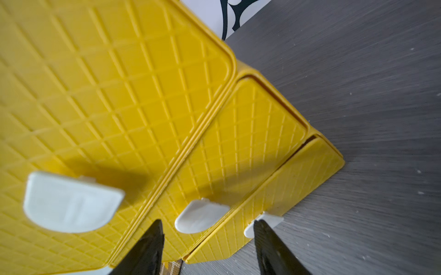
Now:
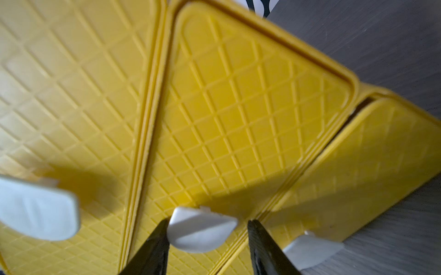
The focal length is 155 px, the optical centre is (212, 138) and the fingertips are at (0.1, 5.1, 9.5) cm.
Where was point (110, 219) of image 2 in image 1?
[127, 210]
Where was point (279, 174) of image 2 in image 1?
[259, 175]
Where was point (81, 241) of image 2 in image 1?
[87, 234]
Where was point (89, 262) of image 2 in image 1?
[83, 252]
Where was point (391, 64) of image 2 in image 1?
[317, 105]
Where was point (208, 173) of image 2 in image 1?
[217, 174]
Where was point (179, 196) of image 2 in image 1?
[190, 191]
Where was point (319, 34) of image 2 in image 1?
[278, 65]
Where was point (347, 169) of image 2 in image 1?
[294, 173]
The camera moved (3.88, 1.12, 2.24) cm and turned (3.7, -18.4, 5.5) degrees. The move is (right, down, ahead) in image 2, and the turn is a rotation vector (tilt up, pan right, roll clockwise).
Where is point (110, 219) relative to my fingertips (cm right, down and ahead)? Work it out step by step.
In image 1: (127, 210)
Lens distortion: small
Without the rotation = (127, 210) rotated by (-3.7, 18.4, -5.5) degrees = (189, 219)
Disparity in x = 189 - 110 = 79 px
Pixels from centre = 189 - 212 = -23 px
Depth = (focal length * move right - pixels from centre * move ahead) / disparity = (155 * 3.88 - (-23) * 2.24) / 79 = (601.4 - (-51.52)) / 79 = 652.92 / 79 = 8.3 cm
Right of the camera ~ -5.4 cm
Down from the camera ~ 4.0 cm
Offset = (right, down, depth) - fingertips = (-5.4, 4.0, 8.3) - (0.1, 5.1, 9.5) = (-5.5, -1.1, -1.2) cm
Between the fingers? no
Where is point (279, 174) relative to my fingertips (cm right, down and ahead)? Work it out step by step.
In image 1: (259, 175)
Lens distortion: small
Without the rotation = (259, 175) rotated by (-3.7, 18.4, -5.5) degrees = (328, 185)
Disparity in x = 328 - 279 = 49 px
Pixels from centre = 328 - 212 = 116 px
Depth = (focal length * move right - pixels from centre * move ahead) / disparity = (155 * 3.88 - 116 * 2.24) / 49 = (601.4 - 259.84) / 49 = 341.56 / 49 = 7.0 cm
Right of the camera = (x - centre x) * depth / focal length = (279 - 212) * 7.0 / 155 = 3.0 cm
Down from the camera = (y - centre y) * depth / focal length = (174 - 138) * 7.0 / 155 = 1.6 cm
Offset = (right, down, depth) - fingertips = (3.0, 1.6, 7.0) - (0.1, 5.1, 9.5) = (2.9, -3.5, -2.5) cm
Between the fingers? no
